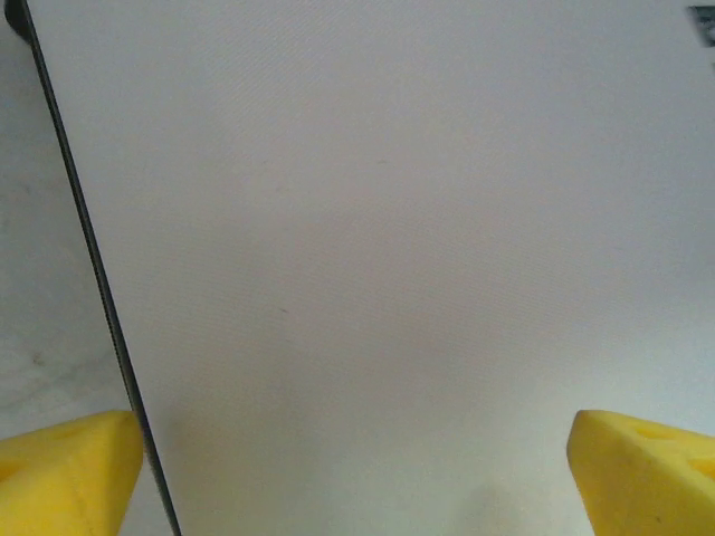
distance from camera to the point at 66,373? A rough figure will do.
about 26 cm

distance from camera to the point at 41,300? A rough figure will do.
about 26 cm

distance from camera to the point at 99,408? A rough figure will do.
about 26 cm

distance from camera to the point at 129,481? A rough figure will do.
about 9 cm

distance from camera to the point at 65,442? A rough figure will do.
about 7 cm

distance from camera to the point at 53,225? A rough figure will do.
about 28 cm

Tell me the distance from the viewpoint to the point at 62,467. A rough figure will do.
about 7 cm

